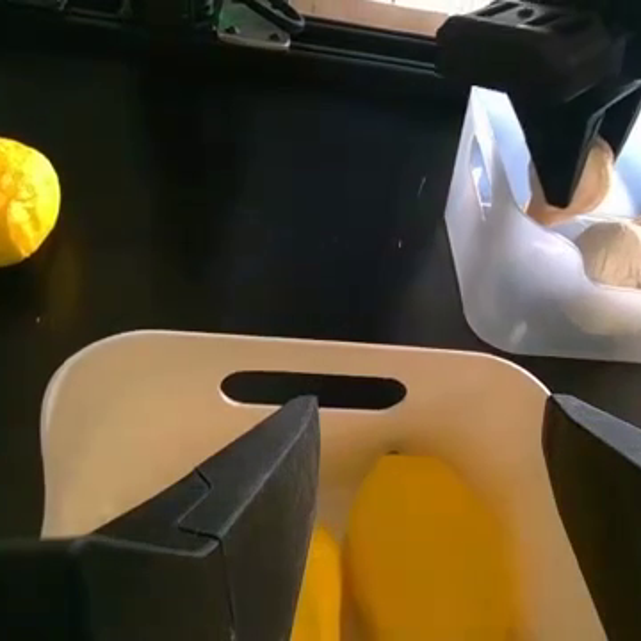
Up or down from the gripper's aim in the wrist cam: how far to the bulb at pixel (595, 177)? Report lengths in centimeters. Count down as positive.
-2.1

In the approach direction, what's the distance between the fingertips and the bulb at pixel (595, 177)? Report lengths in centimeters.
20.2

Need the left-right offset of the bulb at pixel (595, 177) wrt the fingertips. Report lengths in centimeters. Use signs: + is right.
9.5

